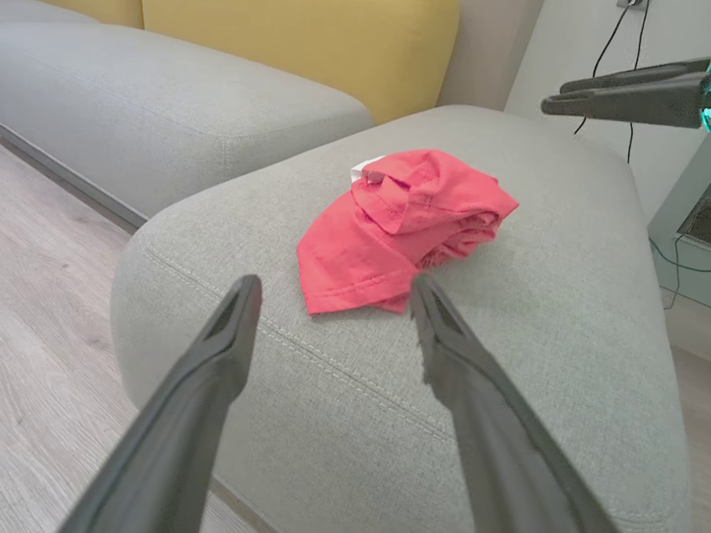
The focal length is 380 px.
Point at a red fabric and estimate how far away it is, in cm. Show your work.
Location: (426, 207)
Endpoints: (305, 302), (472, 168)
Size in the image = √((472 − 305)² + (302 − 168)²) = 214 px
Real size ≈ 17.9 cm
Depth = focal length × real size ÷ size in the image = 380 × 17.9 ÷ 214 = 31.8 cm
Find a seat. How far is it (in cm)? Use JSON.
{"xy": [339, 459], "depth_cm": 28.5}
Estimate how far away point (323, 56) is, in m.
1.09
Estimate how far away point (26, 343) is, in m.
0.62
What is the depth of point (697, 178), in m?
1.09
